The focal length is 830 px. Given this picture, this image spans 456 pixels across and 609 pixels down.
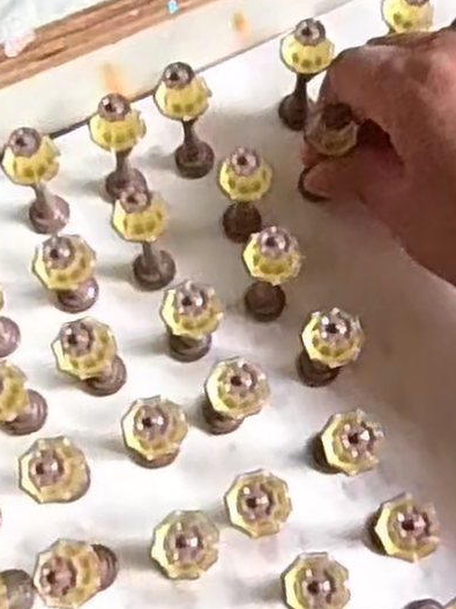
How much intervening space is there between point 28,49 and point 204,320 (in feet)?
0.391

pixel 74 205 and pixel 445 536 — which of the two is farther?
pixel 74 205

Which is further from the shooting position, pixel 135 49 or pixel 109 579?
pixel 135 49

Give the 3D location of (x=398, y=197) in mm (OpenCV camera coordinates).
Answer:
(55, -34, 263)

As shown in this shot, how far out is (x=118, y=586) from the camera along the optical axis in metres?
0.278

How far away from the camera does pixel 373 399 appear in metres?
0.300

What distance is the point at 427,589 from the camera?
278 mm

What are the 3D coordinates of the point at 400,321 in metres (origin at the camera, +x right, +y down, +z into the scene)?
(0.064, 0.006, 0.303)

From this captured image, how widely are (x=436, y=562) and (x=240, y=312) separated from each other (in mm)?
112

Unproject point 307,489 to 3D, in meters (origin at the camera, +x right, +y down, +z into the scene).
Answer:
(0.028, 0.065, 0.288)

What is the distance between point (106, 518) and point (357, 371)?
10.3 centimetres

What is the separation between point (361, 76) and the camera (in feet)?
0.856

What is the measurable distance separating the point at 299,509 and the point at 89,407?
82mm

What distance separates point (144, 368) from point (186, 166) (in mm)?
80

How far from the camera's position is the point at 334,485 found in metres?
0.289

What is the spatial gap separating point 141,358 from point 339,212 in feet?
0.306

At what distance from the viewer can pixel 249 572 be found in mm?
280

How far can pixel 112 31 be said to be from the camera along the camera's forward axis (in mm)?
297

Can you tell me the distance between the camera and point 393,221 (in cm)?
27.0

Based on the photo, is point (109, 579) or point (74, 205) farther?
point (74, 205)

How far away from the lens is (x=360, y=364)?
0.303 meters
